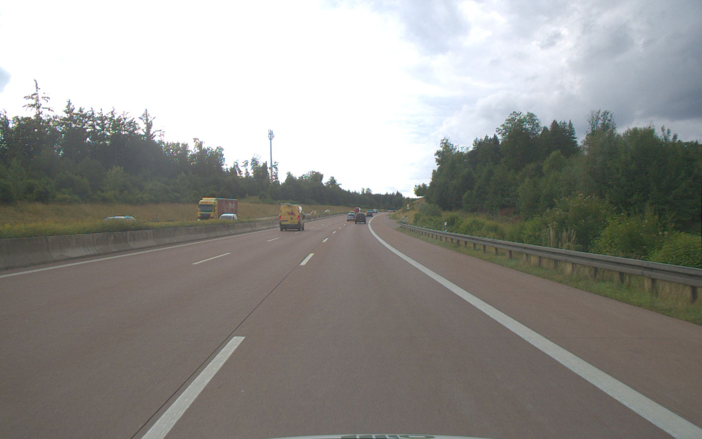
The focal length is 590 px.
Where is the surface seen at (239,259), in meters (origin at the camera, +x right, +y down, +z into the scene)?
(-4.16, 1.48, 20.95)

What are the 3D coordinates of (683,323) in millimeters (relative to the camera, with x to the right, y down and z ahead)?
(4900, 1535, 8857)

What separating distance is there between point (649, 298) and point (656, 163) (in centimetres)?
5982

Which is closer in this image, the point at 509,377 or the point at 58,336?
the point at 509,377

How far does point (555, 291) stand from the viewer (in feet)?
41.8

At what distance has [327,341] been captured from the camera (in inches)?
289

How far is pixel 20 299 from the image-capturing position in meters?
10.7

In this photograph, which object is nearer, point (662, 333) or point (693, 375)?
point (693, 375)

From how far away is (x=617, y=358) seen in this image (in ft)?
21.6

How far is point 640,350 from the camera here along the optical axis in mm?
7048

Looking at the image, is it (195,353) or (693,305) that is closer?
(195,353)

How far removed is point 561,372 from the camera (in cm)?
596

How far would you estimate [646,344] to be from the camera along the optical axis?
24.1 feet

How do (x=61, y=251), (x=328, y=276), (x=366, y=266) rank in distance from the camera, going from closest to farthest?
1. (x=328, y=276)
2. (x=366, y=266)
3. (x=61, y=251)

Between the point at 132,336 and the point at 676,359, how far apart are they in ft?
21.4

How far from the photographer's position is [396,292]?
12.2m

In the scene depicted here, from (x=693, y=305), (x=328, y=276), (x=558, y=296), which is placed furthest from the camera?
(x=328, y=276)

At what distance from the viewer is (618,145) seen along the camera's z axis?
220ft

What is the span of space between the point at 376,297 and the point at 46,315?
18.4 ft

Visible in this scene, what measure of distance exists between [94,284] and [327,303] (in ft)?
19.9

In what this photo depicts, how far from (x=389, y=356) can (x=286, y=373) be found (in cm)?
129

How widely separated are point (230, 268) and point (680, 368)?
13.6m

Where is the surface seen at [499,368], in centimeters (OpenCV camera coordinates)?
(146, 149, 604)
